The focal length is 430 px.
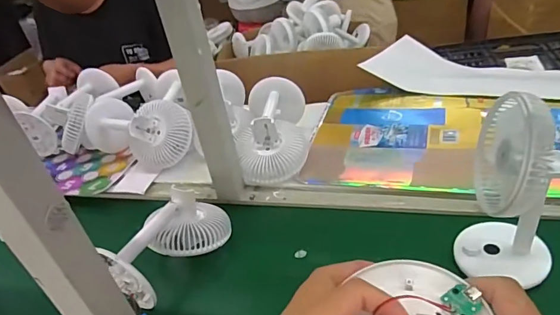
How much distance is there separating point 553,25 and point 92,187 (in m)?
1.772

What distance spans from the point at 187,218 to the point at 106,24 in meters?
0.874

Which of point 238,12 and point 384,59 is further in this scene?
point 238,12

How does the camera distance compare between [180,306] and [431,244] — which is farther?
[180,306]

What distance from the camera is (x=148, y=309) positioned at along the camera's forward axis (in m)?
0.562

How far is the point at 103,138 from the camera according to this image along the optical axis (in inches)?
35.16

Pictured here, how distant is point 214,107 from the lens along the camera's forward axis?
652mm

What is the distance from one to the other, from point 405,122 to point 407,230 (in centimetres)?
29.7

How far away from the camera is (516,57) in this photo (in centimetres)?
129.7

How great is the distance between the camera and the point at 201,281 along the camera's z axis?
0.674 meters

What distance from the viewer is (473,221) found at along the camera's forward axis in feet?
1.927

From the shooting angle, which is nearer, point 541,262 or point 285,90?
point 541,262

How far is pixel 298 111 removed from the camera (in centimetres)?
88.4

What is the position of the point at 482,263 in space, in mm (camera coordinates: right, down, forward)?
(259, 137, 542)

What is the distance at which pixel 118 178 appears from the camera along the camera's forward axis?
2.759ft

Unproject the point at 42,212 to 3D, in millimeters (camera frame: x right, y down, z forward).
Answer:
(-181, 43, 325)

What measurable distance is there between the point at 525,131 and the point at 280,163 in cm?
41.8

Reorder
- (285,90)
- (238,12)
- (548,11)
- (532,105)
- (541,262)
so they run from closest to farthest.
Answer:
1. (532,105)
2. (541,262)
3. (285,90)
4. (548,11)
5. (238,12)

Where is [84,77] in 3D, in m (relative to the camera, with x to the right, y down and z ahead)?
(-0.452, -0.181, 1.017)

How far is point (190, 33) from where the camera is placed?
1.930 feet

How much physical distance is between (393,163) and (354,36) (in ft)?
3.374

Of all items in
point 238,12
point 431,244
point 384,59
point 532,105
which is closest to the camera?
point 532,105

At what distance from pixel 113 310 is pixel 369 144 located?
1.780 feet
